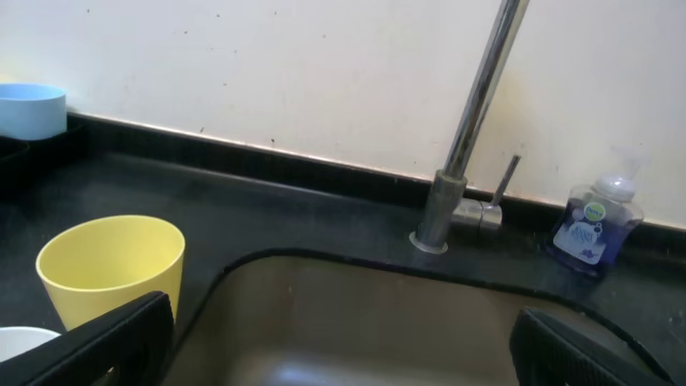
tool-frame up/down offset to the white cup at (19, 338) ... 12 cm down
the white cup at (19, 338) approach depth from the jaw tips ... 8 cm
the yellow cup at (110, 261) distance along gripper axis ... 13 cm
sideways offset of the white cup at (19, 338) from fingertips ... 22 cm to the left
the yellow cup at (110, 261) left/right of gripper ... Left
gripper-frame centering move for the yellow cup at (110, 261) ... 17 cm to the left, 9 cm down
